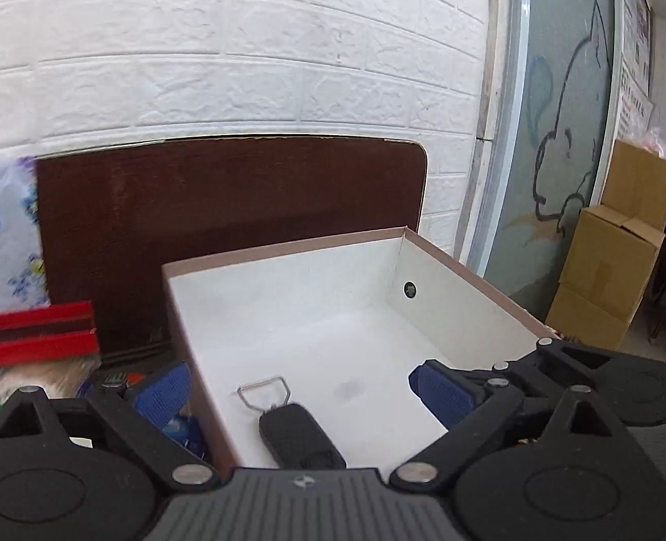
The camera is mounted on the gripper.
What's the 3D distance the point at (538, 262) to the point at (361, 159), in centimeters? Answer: It comes to 87.7 centimeters.
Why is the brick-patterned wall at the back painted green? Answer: The brick-patterned wall is actually white, not green.
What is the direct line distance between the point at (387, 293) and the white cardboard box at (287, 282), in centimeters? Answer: I'd say 15.9 centimeters.
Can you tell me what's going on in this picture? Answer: A gripper with blue pads is held in front of an open box with a white interior and a small black object with a metal loop inside, in a room with a white brick-patterned wall and brown boxes stacked to the right.
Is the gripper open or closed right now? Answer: It's open.
